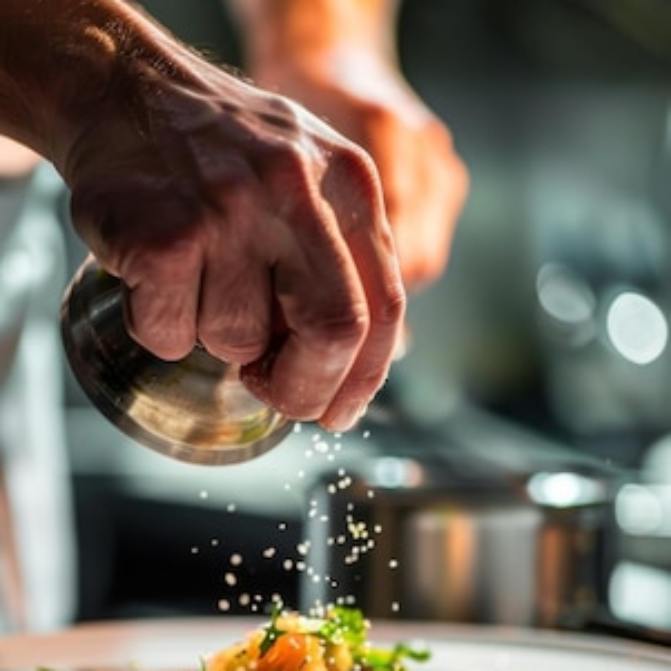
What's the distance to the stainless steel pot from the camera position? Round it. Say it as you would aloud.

one hundred forty-three centimetres

